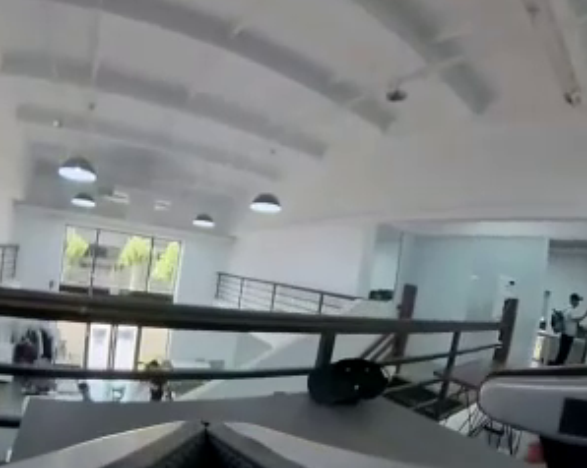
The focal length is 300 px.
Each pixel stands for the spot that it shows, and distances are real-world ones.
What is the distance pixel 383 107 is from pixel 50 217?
643.7cm

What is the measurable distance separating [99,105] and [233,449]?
5.300 metres

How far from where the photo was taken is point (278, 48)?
3.476m

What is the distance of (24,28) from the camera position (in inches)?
88.57

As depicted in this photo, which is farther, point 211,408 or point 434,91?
point 434,91

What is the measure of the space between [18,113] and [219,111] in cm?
343.8

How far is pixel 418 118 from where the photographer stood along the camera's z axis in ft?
14.995

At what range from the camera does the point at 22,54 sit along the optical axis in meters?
2.593

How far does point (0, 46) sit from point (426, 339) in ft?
23.686

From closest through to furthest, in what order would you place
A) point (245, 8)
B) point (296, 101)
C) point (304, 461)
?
point (304, 461) → point (245, 8) → point (296, 101)

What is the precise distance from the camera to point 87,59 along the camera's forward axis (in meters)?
3.079

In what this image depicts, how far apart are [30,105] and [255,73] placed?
360.7cm

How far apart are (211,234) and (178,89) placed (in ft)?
12.132

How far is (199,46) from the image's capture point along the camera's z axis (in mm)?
3262

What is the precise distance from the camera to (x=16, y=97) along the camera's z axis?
3.177 m

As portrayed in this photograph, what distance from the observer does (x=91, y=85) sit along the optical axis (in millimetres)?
3459

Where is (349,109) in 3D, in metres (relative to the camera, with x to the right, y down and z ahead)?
(0.899, -1.887, 4.615)

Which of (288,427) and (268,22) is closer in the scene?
(288,427)

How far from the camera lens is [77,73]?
128.45 inches

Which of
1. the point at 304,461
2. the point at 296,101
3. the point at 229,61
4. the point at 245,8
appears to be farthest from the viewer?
the point at 296,101

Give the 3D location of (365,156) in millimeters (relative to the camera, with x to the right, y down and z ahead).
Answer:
(1331, -1415, 5657)

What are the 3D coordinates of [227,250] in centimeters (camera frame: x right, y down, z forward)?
(-155.9, 38.7, 706.6)

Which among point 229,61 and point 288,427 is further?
point 229,61
